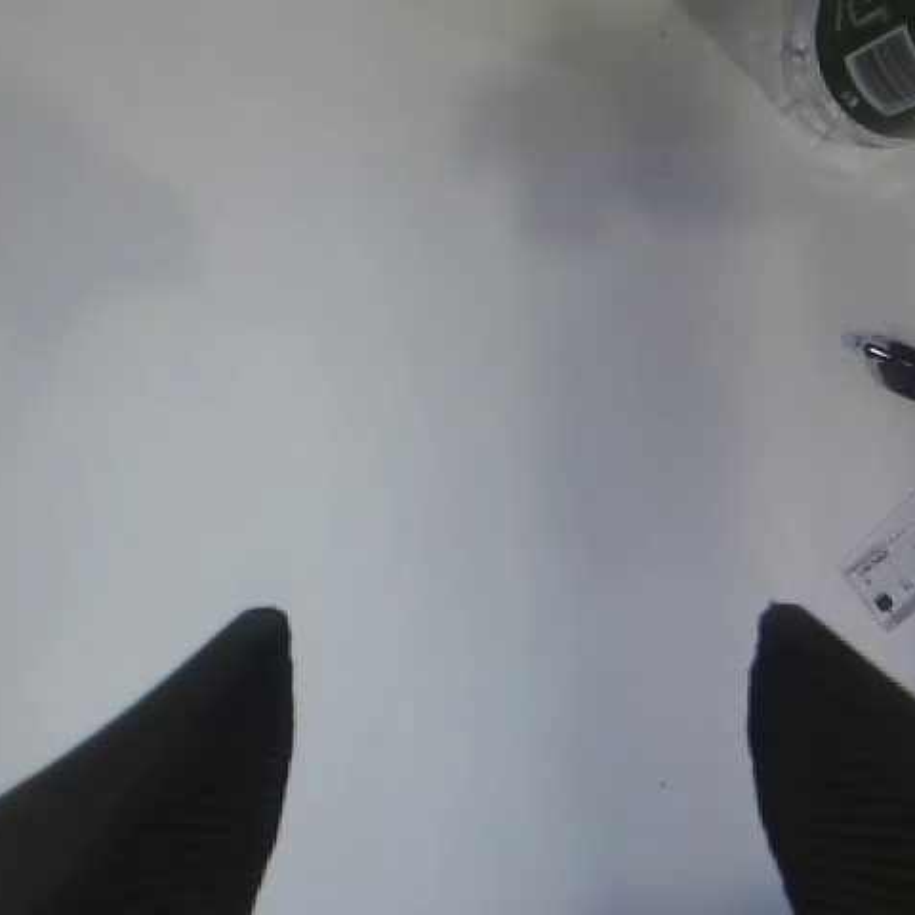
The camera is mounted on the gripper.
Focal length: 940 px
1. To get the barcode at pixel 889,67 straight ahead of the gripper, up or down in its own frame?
up
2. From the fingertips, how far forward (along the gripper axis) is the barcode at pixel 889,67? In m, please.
0.166 m
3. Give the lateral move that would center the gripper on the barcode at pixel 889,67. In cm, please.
9.8 cm to the right
